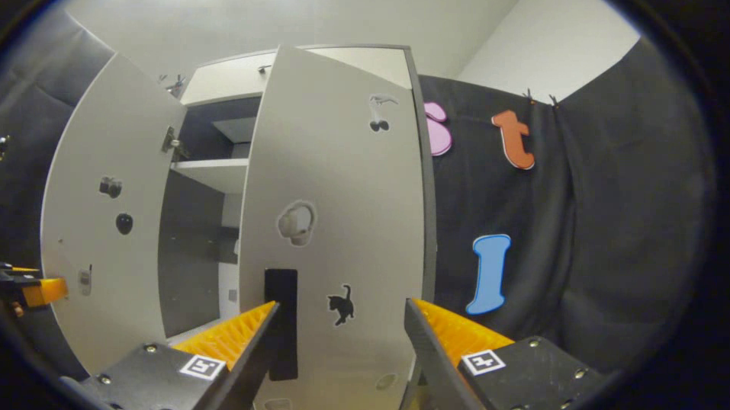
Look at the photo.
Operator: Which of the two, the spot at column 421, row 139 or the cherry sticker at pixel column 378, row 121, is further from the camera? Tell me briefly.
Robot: That's the spot at column 421, row 139.
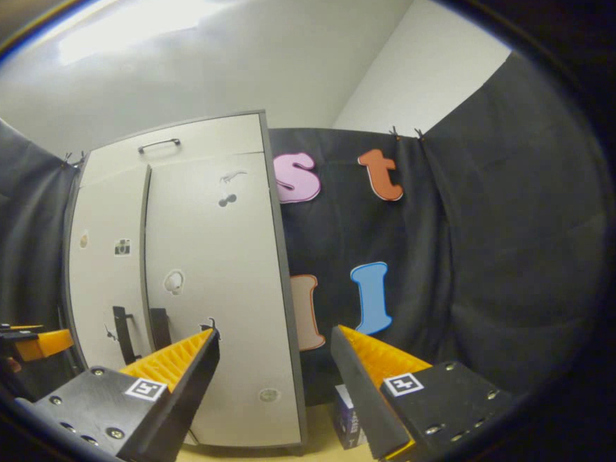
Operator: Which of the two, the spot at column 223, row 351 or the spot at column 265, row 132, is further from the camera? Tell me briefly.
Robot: That's the spot at column 265, row 132.
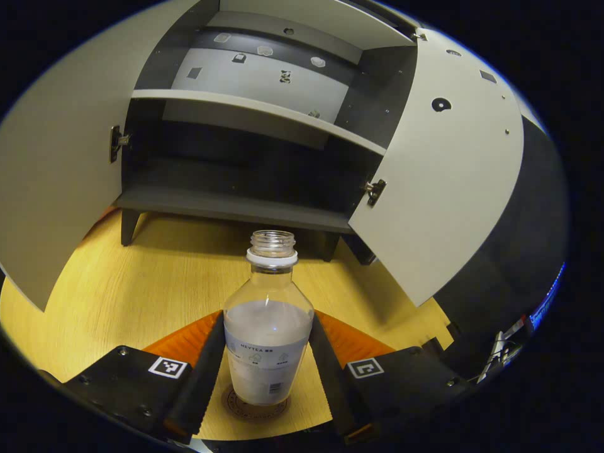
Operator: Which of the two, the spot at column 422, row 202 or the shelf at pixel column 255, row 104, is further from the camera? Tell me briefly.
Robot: That's the spot at column 422, row 202.
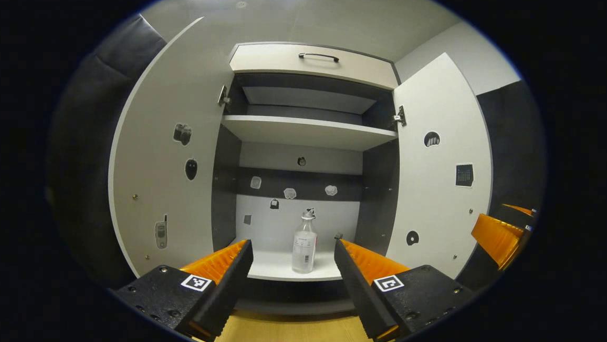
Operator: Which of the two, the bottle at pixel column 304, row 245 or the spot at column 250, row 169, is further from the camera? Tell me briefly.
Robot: That's the spot at column 250, row 169.
